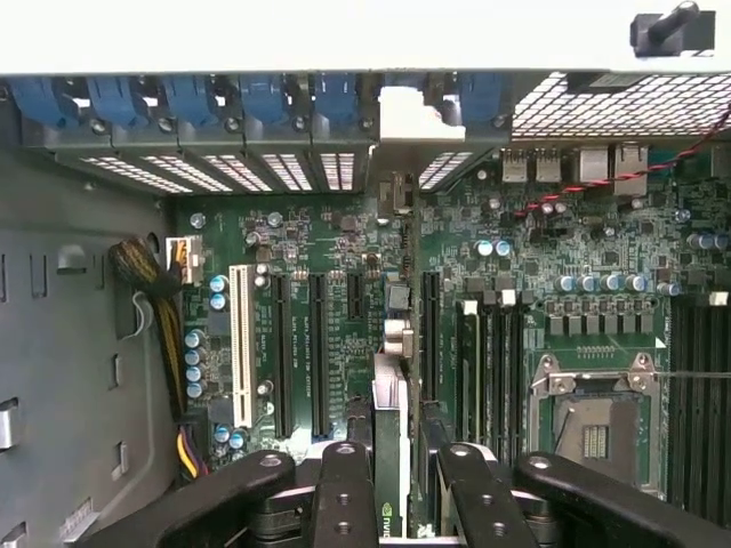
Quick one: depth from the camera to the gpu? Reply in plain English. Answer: Judging by eye, the gpu is 13.7 cm from the camera.
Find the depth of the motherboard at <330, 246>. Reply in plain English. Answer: The motherboard at <330, 246> has a depth from the camera of 24.6 cm.
